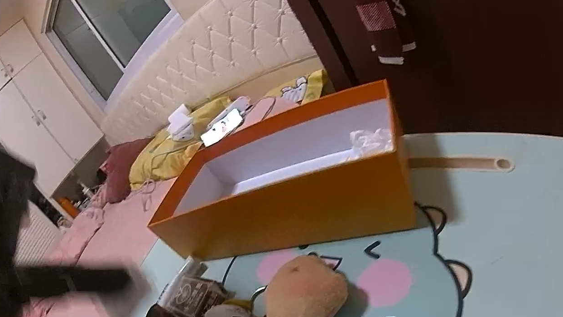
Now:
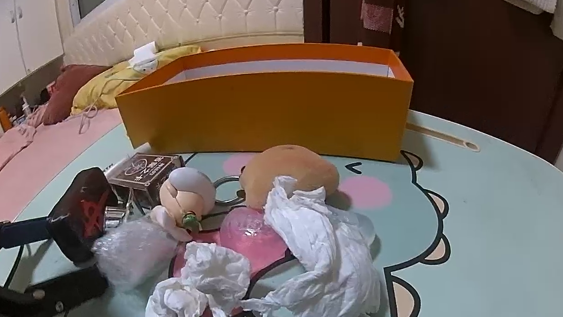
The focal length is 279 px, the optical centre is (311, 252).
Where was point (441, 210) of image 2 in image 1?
[463, 285]
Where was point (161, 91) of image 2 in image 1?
[179, 220]
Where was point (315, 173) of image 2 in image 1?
[318, 298]
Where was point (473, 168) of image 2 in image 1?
[506, 201]
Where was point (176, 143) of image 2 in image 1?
[216, 251]
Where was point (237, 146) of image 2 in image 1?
[264, 248]
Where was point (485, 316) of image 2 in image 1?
out of view
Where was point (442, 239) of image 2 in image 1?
out of view
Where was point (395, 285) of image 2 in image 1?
out of view
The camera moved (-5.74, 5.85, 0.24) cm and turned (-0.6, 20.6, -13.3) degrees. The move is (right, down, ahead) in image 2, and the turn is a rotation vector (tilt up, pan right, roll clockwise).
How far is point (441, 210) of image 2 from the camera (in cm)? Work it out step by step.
Match in image 1: (463, 285)
Lens distortion: too large to triangulate
Depth ~ 16.4 cm
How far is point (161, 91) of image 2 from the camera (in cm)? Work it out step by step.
Match in image 1: (179, 220)
Lens distortion: too large to triangulate
Depth ~ 16.1 cm
